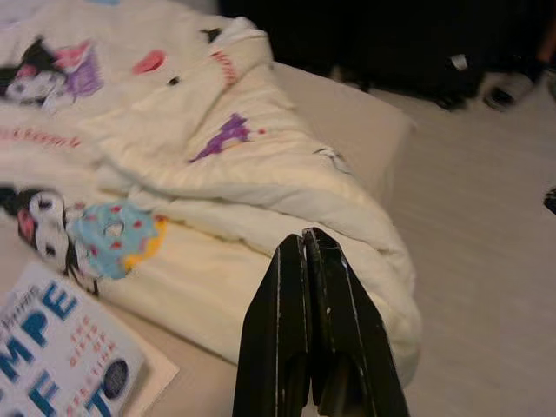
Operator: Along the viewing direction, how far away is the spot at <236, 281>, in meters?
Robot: The spot at <236, 281> is at a depth of 0.42 m.
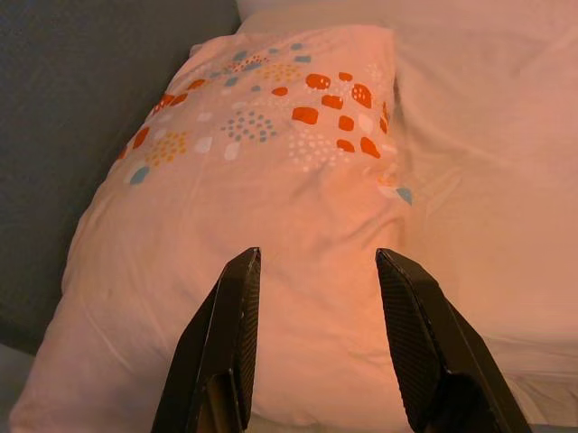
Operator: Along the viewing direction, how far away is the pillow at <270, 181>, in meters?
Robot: The pillow at <270, 181> is at a depth of 0.36 m.
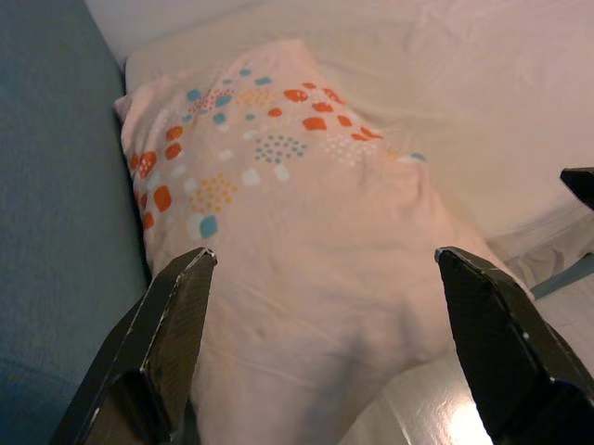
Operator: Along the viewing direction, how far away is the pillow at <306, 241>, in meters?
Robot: The pillow at <306, 241> is at a depth of 0.39 m.
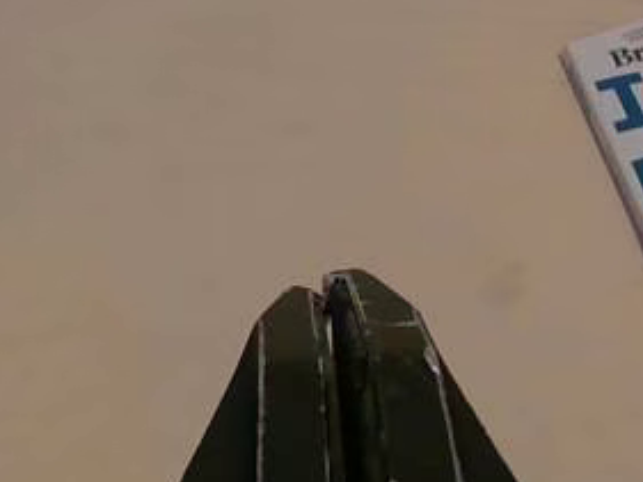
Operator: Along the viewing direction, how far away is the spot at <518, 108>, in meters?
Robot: The spot at <518, 108> is at a depth of 0.54 m.
